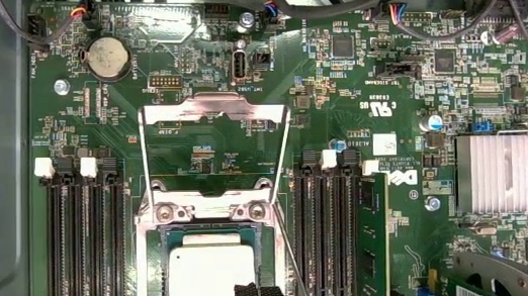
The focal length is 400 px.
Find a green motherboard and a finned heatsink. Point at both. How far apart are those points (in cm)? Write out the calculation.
Green motherboard: at (355, 90), depth ≈ 21.5 cm
Finned heatsink: at (501, 167), depth ≈ 20.7 cm
Difference in the image plane ≈ 8.5 cm
Depth difference = 21.5 - 20.7 = 0.8 cm
Total distance = √(difference in the image plane² + depth difference²) = √(8.5² + 0.8²) = 8.5 cm
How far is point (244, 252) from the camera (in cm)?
19.9
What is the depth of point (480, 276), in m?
0.176
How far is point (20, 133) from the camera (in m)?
0.195
